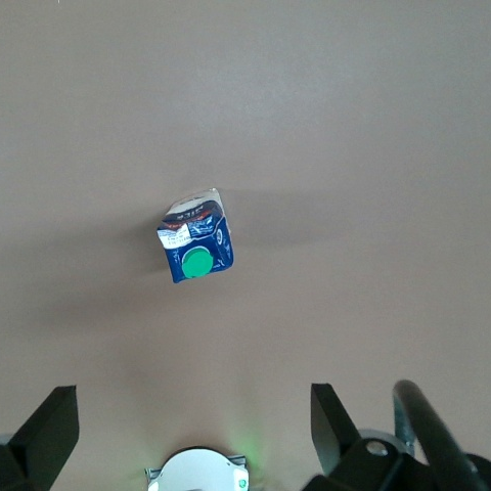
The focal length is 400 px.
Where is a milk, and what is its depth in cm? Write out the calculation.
Position in the image: (196, 250)
Edge pixels: (163, 246), (228, 226)
Size in the image = √((228 - 163)² + (246 - 226)²) = 68 px
True size ≈ 7.9 cm
Distance = focal length · true size / size in the image = 400 · 7.9 / 68 = 46.5 cm
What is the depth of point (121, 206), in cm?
61.2
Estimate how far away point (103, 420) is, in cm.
70.3
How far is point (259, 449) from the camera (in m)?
0.731
